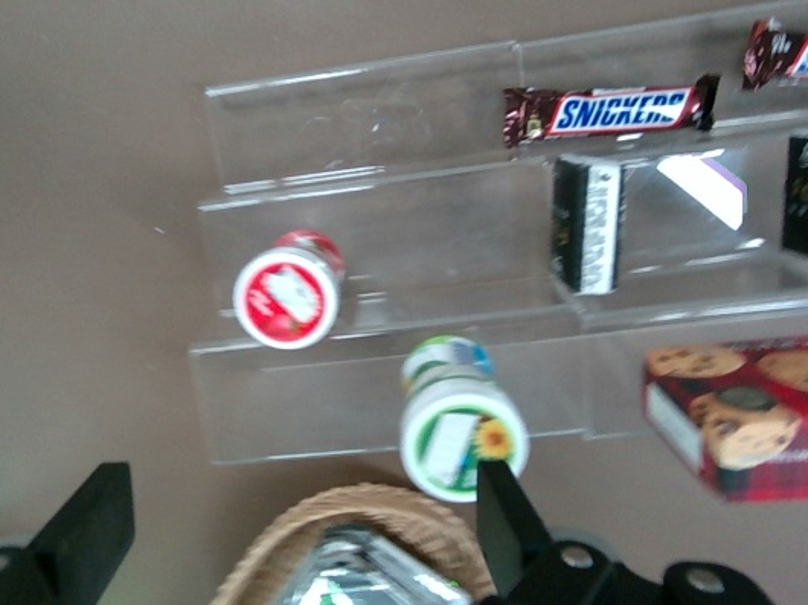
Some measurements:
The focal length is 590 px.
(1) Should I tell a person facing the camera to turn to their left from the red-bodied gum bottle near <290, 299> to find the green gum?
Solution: yes
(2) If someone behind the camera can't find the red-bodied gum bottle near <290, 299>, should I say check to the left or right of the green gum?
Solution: left
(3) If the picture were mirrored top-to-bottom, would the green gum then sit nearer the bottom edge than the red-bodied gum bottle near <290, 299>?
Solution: no
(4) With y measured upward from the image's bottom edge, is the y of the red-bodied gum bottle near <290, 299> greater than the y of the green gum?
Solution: yes
